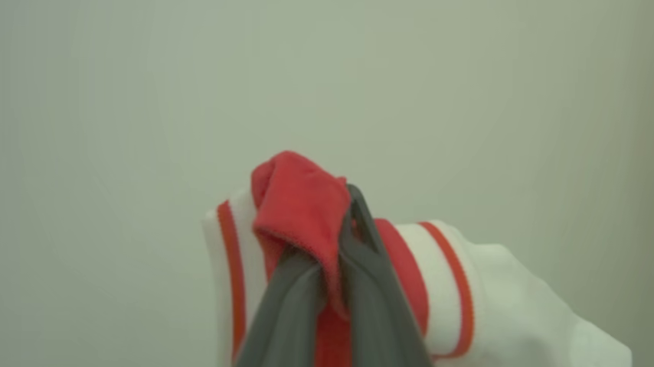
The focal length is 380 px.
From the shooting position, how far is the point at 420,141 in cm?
53.5

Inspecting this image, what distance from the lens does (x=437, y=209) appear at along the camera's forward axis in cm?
56.4

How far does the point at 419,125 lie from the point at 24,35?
18.44 inches

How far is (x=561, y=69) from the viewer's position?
1.974ft

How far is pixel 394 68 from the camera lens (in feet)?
1.654

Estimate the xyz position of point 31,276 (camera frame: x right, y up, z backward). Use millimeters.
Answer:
(-329, -104, -408)

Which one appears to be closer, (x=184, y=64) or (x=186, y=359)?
(x=184, y=64)

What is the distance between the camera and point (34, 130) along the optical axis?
0.387m

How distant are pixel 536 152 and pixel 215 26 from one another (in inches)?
20.10

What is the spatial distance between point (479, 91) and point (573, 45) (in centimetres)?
19.4

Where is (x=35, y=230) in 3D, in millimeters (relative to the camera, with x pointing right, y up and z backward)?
(-317, -52, -400)

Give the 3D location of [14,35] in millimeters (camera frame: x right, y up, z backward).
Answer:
(-313, 149, -365)

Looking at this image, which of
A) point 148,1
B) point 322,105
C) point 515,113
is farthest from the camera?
point 515,113

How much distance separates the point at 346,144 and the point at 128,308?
337 mm

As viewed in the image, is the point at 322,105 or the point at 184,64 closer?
the point at 184,64

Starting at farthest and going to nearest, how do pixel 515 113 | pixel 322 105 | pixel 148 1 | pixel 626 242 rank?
pixel 626 242
pixel 515 113
pixel 322 105
pixel 148 1

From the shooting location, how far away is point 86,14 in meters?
0.381

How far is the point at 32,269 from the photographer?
40.7 centimetres

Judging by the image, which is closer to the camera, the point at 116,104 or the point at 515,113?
the point at 116,104

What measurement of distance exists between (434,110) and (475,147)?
0.092 metres

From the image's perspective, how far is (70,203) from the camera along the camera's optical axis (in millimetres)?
407

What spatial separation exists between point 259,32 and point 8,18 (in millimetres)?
253

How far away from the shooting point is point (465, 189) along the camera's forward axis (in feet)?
1.889
